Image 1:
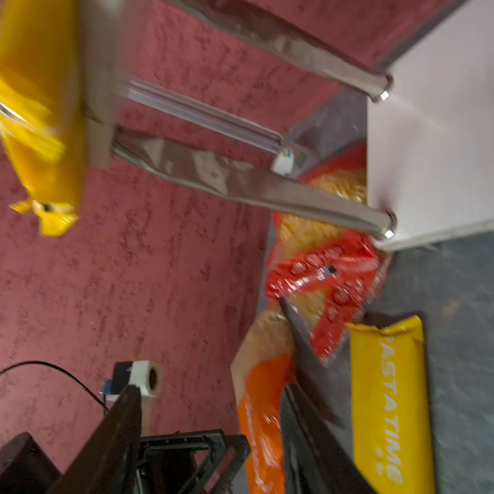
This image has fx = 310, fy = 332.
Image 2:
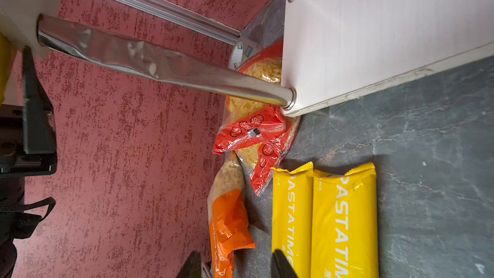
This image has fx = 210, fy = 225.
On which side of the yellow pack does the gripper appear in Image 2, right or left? left
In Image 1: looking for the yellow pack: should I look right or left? right
